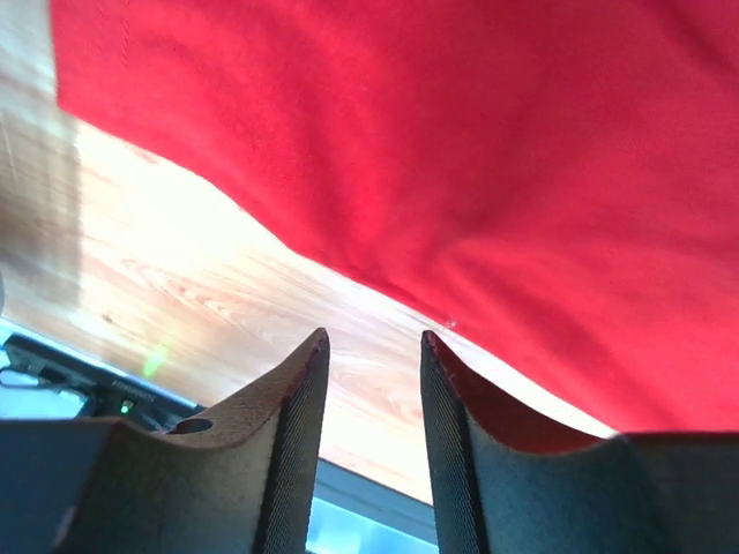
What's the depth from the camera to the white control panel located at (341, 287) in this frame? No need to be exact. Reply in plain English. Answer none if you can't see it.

none

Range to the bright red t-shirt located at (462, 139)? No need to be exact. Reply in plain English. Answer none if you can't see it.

Looks like 12 centimetres.

